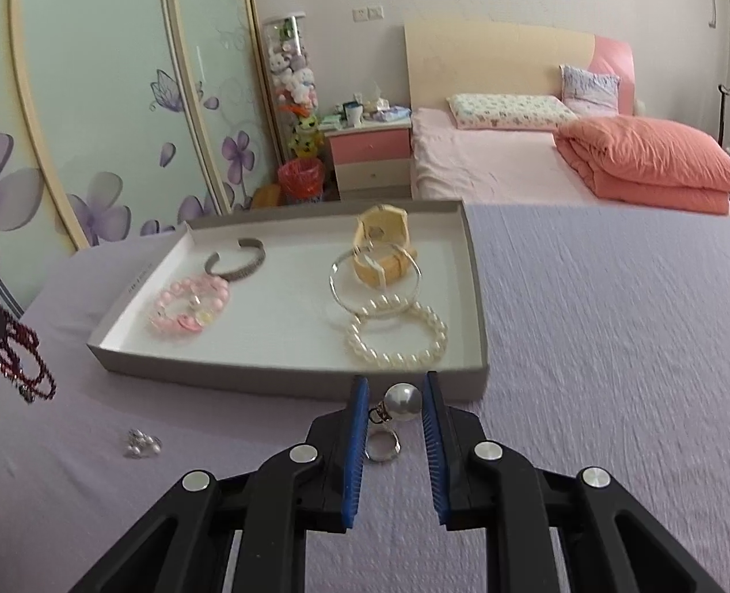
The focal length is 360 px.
Pixel <565, 398> is at a depth of 19.1 centimeters.
Measured point to point, pixel <565, 398> and pixel <343, 418> are 16.8 centimeters apart.
Measured from the camera, the farther of pixel <307, 278> and pixel <343, 418> is pixel <307, 278>.
